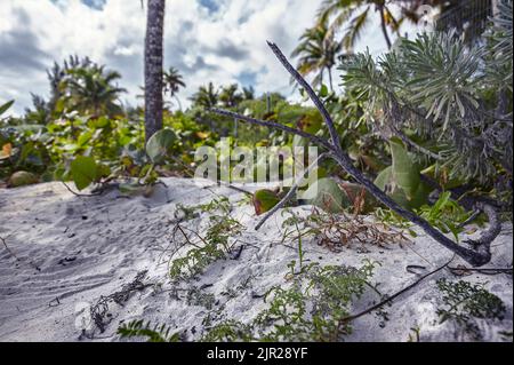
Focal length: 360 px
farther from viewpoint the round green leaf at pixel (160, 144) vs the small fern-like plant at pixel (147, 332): round green leaf
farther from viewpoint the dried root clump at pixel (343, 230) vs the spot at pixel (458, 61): dried root clump at pixel (343, 230)
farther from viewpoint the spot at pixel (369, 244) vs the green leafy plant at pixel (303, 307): spot at pixel (369, 244)
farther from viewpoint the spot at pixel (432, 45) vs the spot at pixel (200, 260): spot at pixel (200, 260)
